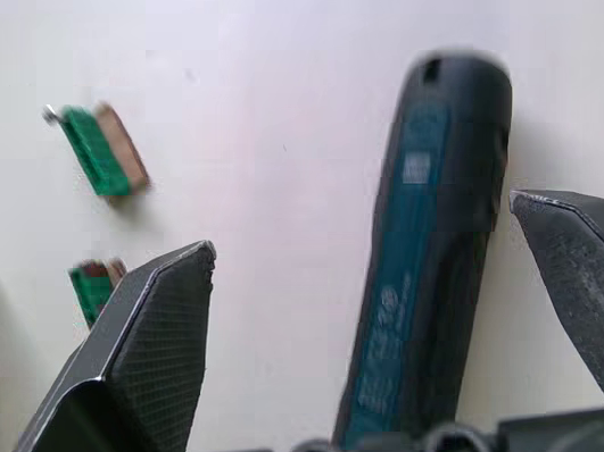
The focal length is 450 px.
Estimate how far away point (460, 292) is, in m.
0.123
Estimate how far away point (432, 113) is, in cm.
12.5
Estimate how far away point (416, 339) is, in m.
0.121
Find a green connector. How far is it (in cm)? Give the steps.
Location: (81, 127)
Endpoints: (78, 160), (108, 144)
Apparent size = sqrt((108 - 78)^2 + (160 - 144)^2) = 34 px
Real size: about 1.4 cm
Distance = focal length * real size / apparent size = 450 * 1.4 / 34 = 18.5 cm
